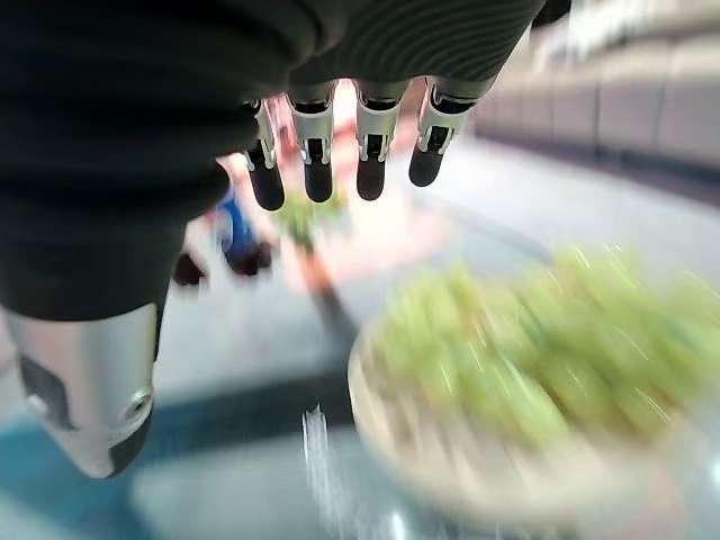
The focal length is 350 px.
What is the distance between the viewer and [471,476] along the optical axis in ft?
0.47

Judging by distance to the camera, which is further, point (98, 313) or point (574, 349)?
point (574, 349)

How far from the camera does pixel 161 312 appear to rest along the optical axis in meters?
0.07

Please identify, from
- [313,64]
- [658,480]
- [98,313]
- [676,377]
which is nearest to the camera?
[98,313]

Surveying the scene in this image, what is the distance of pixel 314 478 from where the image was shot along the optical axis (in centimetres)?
23.3

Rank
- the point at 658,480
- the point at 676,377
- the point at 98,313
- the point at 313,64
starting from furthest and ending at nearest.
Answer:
the point at 658,480, the point at 676,377, the point at 313,64, the point at 98,313

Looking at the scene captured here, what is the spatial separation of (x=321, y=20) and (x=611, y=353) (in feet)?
0.46

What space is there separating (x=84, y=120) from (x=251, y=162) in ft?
0.41

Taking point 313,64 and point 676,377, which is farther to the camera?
point 676,377

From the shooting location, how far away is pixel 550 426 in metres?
0.14

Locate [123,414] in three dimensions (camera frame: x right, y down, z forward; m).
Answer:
(-0.048, 0.027, 0.078)

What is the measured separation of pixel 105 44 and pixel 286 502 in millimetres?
245

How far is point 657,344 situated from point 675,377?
0.01 metres

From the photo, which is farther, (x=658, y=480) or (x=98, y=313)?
(x=658, y=480)

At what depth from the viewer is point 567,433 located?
135mm

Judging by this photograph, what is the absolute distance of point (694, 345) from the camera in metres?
0.12

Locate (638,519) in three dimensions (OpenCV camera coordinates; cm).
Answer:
(12.9, 10.0, 15.6)

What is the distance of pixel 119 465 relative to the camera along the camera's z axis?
88 mm

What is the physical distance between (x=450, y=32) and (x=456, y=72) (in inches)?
0.54

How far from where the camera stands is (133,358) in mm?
71

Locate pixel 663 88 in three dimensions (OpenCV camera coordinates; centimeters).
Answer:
(92.9, -59.4, 102.6)

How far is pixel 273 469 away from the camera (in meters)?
0.24

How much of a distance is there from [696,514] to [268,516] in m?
0.22
